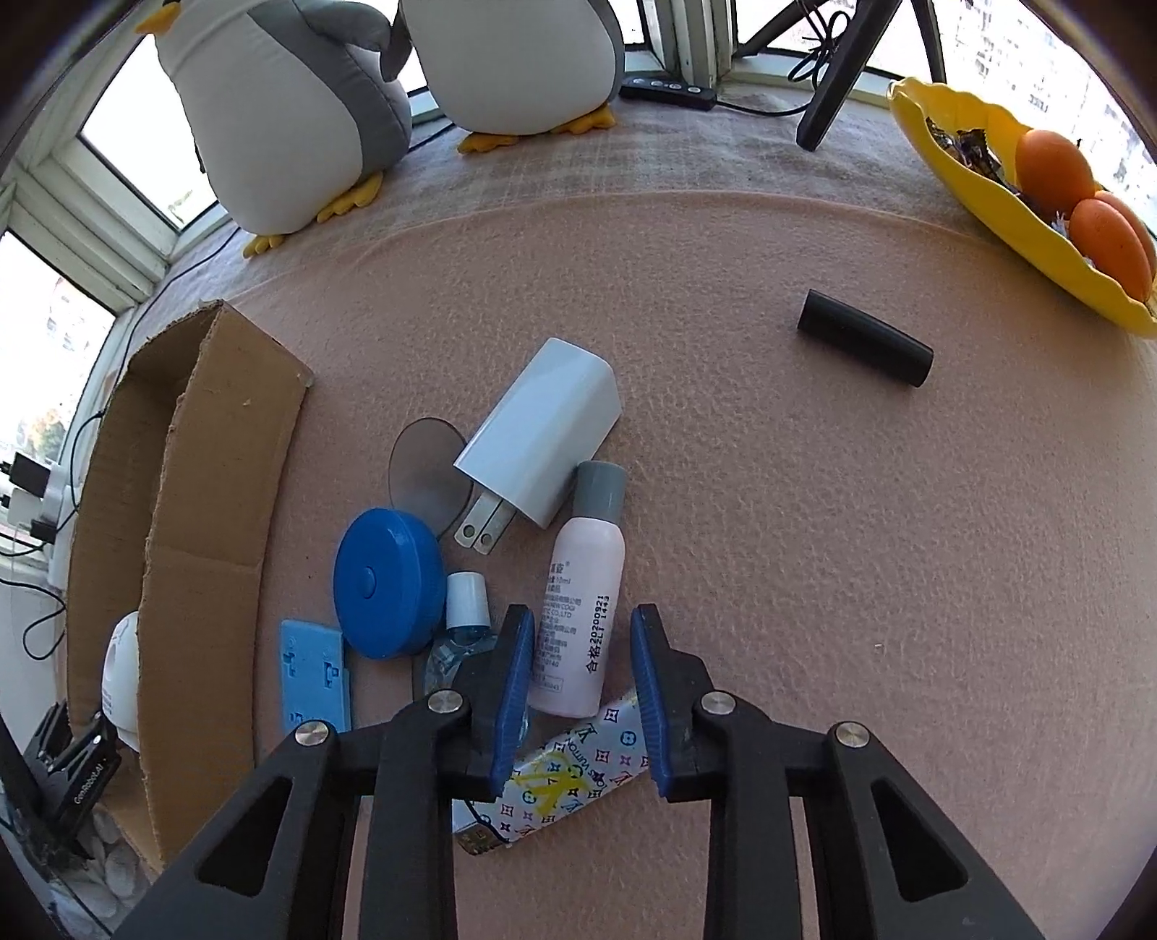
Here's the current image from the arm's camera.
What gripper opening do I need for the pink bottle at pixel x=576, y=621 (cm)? Roughly 1.9 cm.
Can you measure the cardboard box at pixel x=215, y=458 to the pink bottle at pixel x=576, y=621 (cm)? I get 14.9 cm.
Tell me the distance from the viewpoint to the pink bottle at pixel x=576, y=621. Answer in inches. Estimated at 4.4 in.
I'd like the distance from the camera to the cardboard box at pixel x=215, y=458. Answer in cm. Approximately 12.9 cm.
